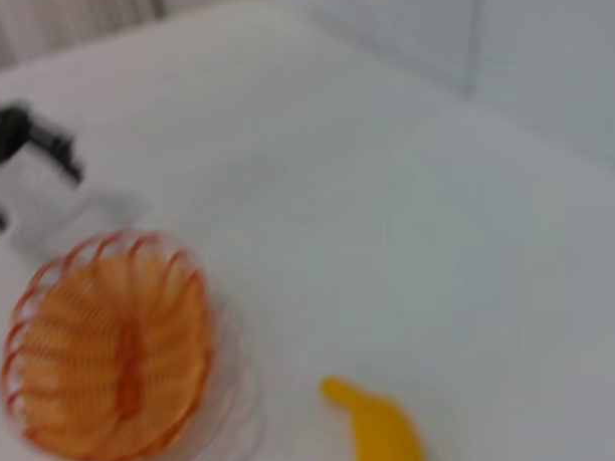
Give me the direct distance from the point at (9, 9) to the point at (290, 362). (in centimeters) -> ~171.4 cm
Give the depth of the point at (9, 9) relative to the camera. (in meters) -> ~1.721 m
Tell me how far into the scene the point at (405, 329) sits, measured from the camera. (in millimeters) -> ~397 mm
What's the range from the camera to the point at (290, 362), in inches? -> ~15.3 in
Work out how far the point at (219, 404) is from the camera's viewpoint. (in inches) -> ~14.7 in
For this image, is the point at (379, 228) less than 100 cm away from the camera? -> Yes
